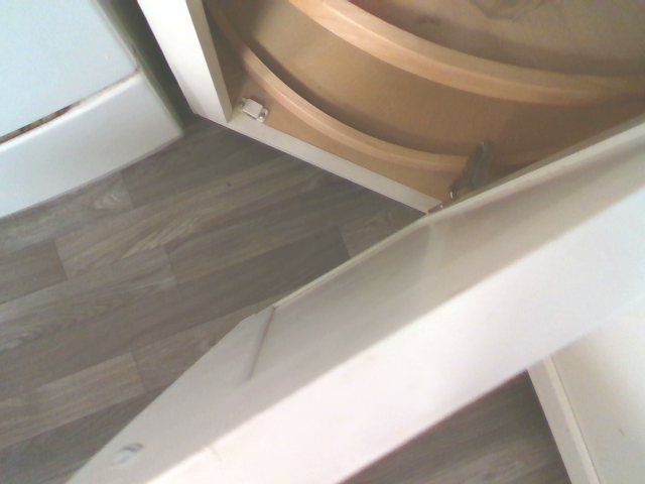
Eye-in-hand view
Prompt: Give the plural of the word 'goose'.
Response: Geese

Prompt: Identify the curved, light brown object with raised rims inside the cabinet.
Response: It looks like a rounded wooden carousel shelf unit.

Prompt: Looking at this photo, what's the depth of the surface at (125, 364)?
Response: Approx. 90.9 centimetres

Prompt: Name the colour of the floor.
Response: Greyish brown

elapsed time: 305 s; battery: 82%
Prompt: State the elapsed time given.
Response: 305 s

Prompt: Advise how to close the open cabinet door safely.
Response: Push it gently, keeping clear of the hinge

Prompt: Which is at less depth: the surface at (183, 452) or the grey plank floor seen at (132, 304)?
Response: The surface at (183, 452)

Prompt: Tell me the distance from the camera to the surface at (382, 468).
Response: Approx. 92.5 centimetres

